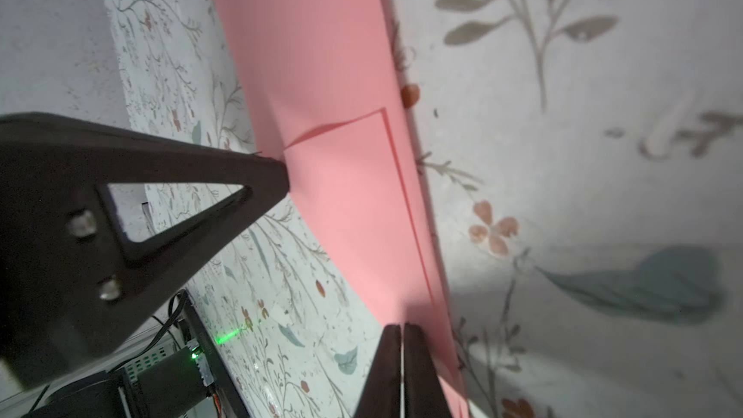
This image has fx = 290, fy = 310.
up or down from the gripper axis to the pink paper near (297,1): up
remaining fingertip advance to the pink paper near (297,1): 5.0 cm
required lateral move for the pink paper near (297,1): left
